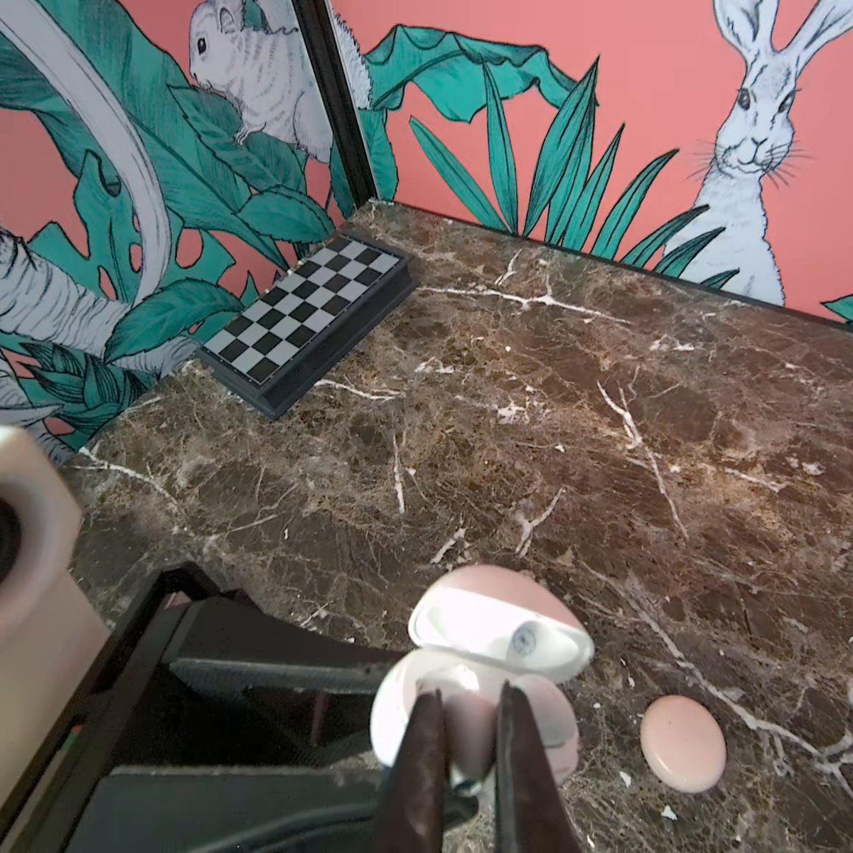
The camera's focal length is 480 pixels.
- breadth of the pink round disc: 0.049 m
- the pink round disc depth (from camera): 0.300 m
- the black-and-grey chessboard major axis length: 0.246 m
